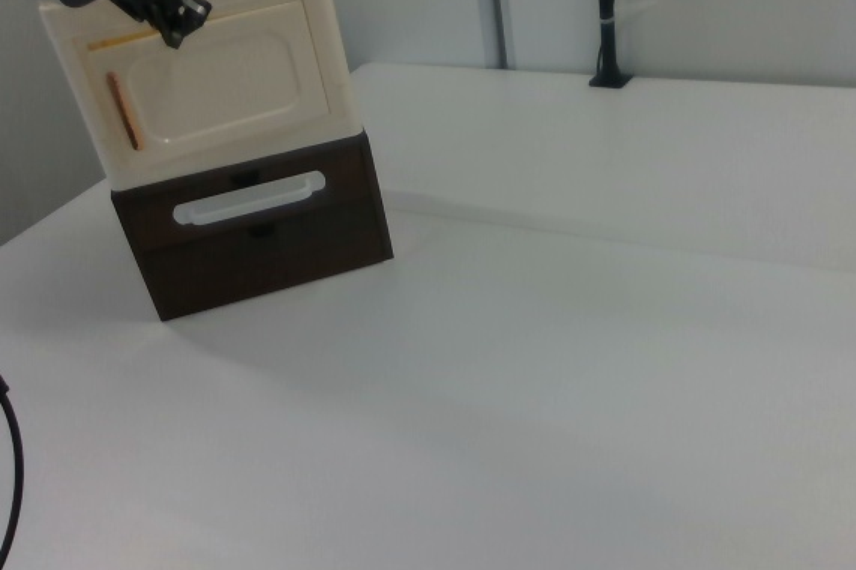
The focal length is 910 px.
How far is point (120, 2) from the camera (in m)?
1.03
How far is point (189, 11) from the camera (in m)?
1.01
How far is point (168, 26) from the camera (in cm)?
104.0
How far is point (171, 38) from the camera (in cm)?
107.6
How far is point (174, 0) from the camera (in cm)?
99.1
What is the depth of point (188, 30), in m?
1.04
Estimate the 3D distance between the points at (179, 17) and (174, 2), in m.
0.06
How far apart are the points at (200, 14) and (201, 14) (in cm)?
0.2
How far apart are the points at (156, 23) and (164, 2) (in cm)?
5.7
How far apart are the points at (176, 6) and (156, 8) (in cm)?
2.1
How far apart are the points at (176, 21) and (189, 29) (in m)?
0.03
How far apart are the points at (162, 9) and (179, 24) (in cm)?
4.2
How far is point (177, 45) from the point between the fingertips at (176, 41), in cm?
1.0
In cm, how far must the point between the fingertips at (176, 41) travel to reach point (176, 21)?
5.4
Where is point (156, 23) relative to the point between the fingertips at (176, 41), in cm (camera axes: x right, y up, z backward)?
-0.4, 0.7, 5.4
